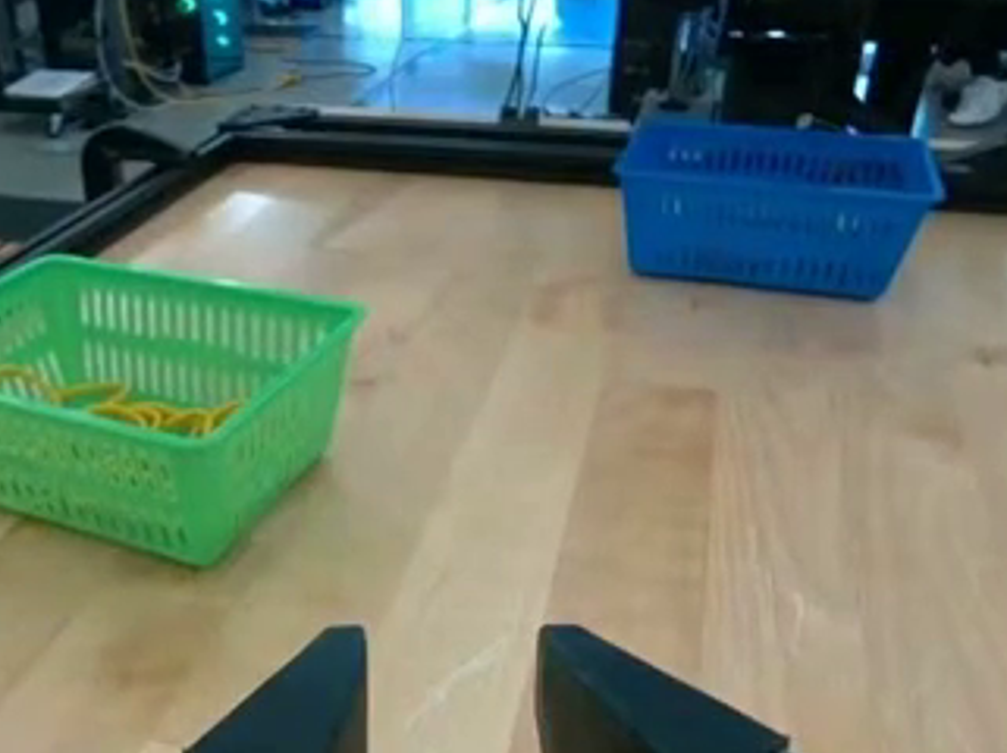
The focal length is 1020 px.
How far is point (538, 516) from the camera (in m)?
0.36
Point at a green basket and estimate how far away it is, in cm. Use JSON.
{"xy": [208, 343], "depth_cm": 40.4}
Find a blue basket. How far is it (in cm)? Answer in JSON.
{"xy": [779, 208], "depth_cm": 49.5}
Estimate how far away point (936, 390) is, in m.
0.43
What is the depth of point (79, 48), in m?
4.85
